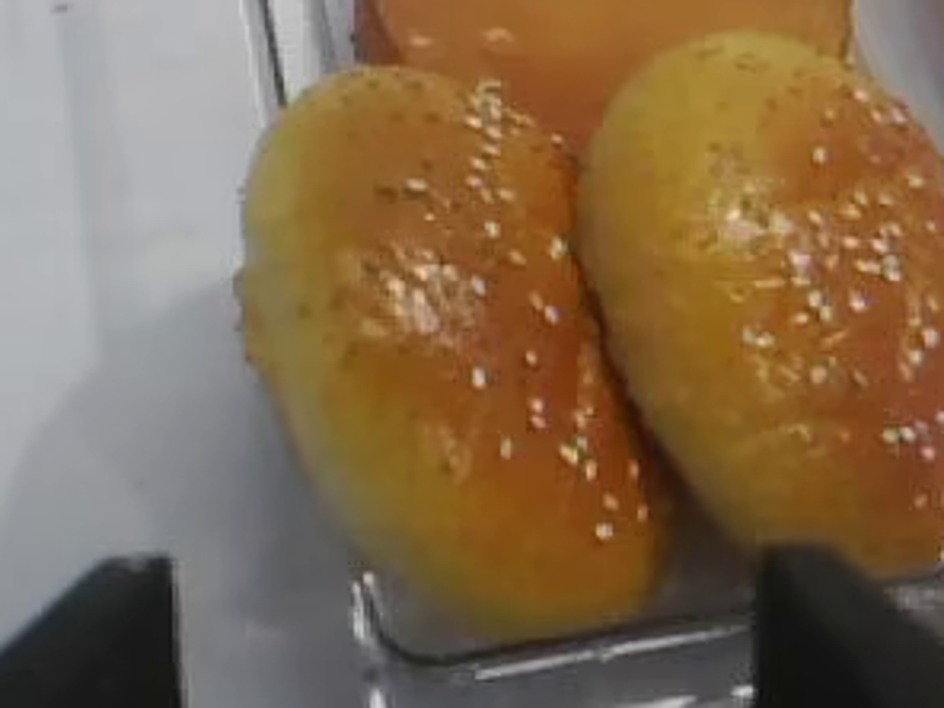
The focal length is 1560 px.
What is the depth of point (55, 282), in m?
0.290
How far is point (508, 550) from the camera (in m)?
0.213
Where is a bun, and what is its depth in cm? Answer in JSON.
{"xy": [786, 256], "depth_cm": 22.5}
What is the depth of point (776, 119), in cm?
23.5
